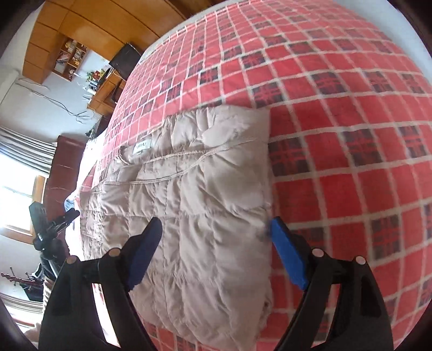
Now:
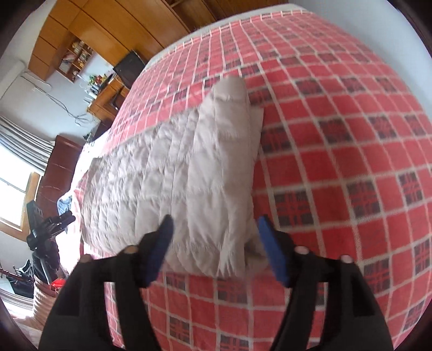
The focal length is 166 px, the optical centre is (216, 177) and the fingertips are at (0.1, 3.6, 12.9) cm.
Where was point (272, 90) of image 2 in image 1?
[283, 86]
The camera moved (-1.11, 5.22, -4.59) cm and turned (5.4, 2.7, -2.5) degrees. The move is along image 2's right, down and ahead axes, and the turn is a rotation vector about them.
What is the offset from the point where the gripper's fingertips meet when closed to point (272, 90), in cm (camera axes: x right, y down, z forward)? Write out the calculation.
Same point in image 1: (283, 86)
Lens distortion: too large to triangulate
Depth by eye: about 26.5 cm
Right of the camera: about 10.4 cm
Down from the camera: about -16.1 cm
Offset = (right, down, depth) - fingertips = (10.4, -16.1, 26.5) - (0.1, 3.6, 12.9) = (10.3, -19.7, 13.6) cm
If I closed now, would that point be between the fingertips? no
